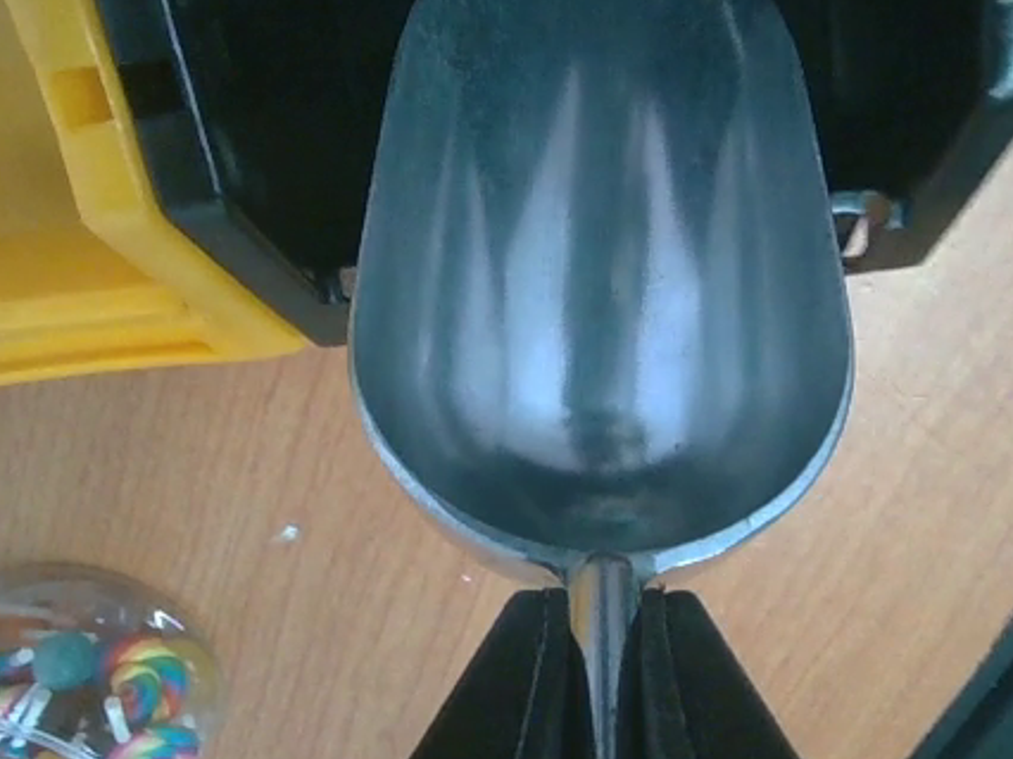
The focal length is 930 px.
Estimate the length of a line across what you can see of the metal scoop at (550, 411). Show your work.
Real size ≈ 5.2 cm
Edge pixels: (362, 411), (845, 411)
Size in the image = 845 − 362 = 483 px
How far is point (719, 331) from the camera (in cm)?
11.4
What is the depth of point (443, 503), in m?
0.095
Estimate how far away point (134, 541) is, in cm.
24.9
